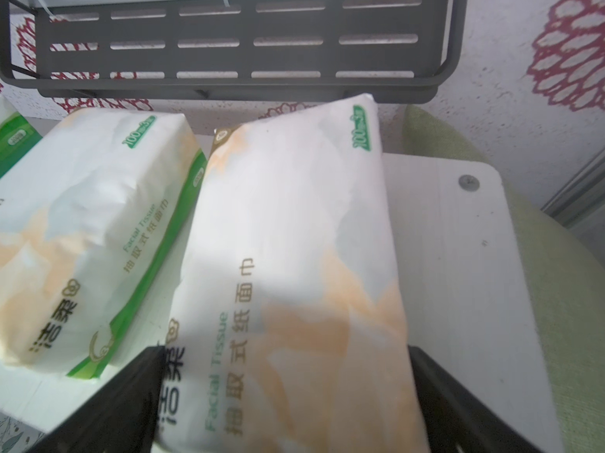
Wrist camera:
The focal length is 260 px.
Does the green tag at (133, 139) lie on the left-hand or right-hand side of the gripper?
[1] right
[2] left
[2] left
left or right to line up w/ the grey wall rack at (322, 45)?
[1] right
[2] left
[1] right
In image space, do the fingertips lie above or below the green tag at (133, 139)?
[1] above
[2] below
[2] below
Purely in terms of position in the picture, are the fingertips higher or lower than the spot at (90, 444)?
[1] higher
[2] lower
[1] higher
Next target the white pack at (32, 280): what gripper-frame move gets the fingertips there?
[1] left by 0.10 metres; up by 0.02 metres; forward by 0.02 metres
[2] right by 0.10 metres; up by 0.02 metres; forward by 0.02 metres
[1] left by 0.10 metres; up by 0.02 metres; forward by 0.02 metres
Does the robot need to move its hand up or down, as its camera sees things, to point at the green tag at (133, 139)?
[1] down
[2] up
[2] up
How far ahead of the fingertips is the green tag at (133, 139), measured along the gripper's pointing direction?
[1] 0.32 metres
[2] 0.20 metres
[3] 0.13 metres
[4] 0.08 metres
[4] 0.08 metres
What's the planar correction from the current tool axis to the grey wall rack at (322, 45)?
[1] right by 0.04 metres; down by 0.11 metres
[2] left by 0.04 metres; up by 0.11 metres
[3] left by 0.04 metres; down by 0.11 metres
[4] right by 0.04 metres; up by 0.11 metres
[4] right by 0.04 metres; up by 0.11 metres
